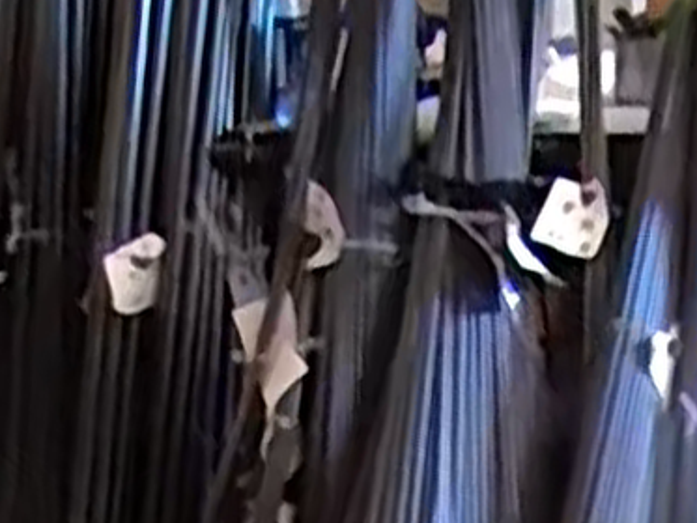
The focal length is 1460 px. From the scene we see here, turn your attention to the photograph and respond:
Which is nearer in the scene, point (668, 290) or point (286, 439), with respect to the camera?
point (668, 290)

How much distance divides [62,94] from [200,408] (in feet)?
1.562

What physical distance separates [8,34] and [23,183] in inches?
8.59

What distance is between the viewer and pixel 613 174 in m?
1.573

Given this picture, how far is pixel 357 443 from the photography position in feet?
5.423

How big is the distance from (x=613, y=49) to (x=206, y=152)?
1.756ft

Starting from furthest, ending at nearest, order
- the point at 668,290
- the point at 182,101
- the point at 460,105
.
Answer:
the point at 182,101 > the point at 460,105 > the point at 668,290

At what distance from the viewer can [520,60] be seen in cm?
165.5

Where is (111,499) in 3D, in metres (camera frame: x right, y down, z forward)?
(-0.323, 0.324, 1.975)

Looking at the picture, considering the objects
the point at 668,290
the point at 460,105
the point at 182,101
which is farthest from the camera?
the point at 182,101

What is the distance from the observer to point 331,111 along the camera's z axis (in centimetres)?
178.2

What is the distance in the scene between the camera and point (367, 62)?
1.726m

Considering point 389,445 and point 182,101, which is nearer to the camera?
point 389,445

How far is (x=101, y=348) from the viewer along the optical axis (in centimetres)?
189.7

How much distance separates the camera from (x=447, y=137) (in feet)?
5.402

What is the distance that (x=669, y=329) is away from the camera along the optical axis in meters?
1.481

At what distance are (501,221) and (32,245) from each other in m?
0.698

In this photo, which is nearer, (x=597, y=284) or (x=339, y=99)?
(x=597, y=284)

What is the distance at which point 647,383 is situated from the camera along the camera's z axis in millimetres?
1492

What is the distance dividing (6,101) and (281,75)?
39.8 centimetres

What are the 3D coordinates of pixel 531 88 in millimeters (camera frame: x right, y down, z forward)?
(207, -196, 1660)

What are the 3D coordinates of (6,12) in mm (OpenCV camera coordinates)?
(-475, -347, 2031)

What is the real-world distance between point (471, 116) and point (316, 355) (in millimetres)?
321
